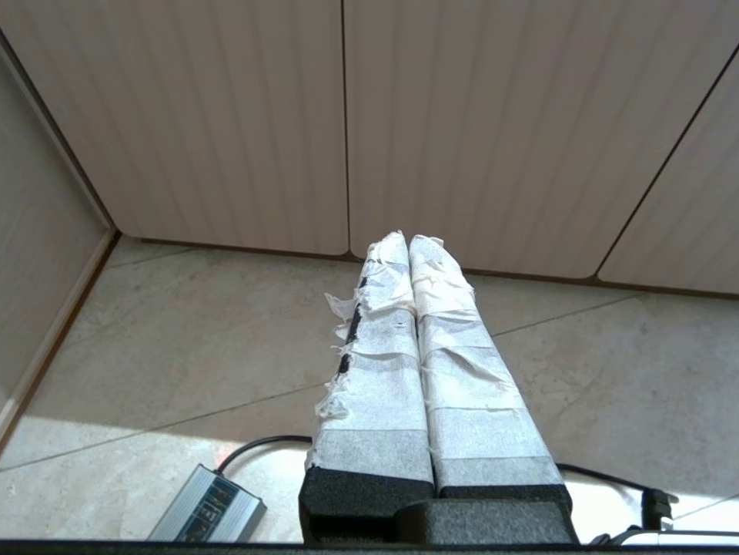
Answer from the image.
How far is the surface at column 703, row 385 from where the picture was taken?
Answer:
Around 81.9 cm
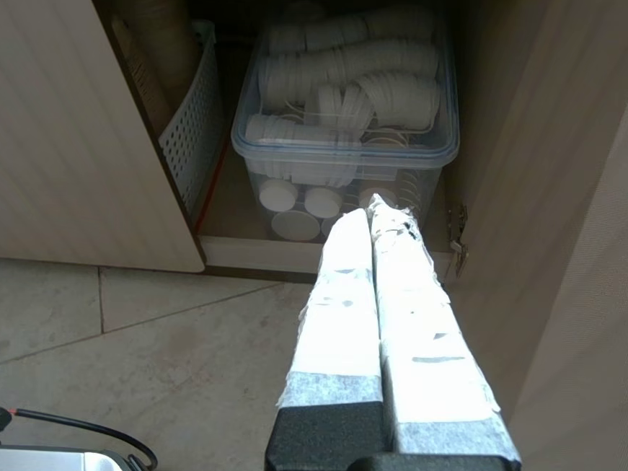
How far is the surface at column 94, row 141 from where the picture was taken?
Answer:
Around 56.5 cm
